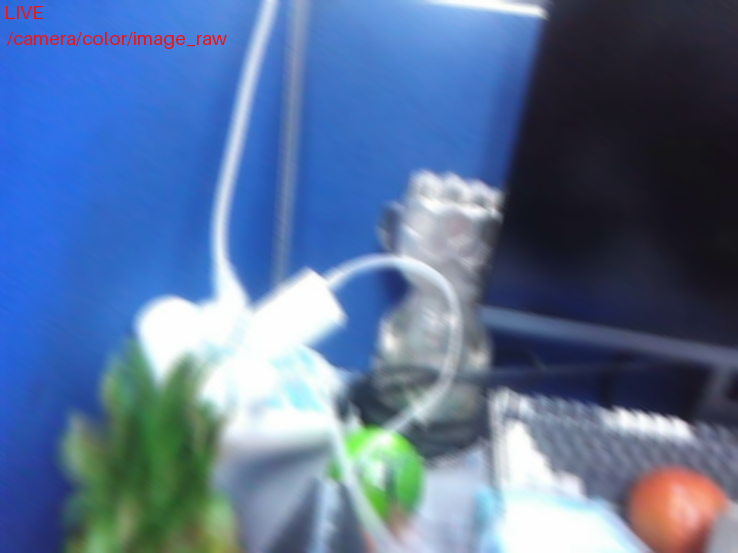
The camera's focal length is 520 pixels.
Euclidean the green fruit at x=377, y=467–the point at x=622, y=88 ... 344 mm
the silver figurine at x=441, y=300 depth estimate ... 505 mm
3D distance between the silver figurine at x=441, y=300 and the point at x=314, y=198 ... 215 mm
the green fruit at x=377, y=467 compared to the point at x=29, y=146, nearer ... the point at x=29, y=146
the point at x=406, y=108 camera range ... 577 mm
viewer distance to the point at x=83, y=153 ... 262 mm
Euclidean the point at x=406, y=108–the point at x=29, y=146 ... 415 mm
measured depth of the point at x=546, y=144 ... 408 mm
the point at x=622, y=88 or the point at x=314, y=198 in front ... the point at x=622, y=88
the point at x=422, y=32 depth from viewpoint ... 550 mm
